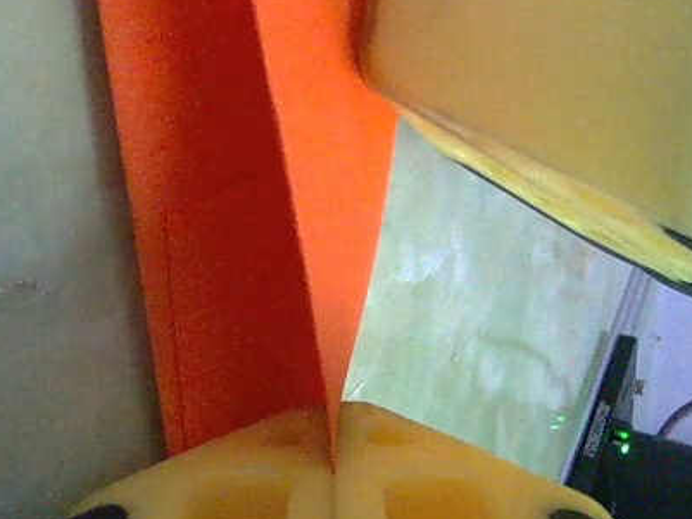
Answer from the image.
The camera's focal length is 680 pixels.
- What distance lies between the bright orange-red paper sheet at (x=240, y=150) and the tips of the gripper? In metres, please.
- 0.042 m
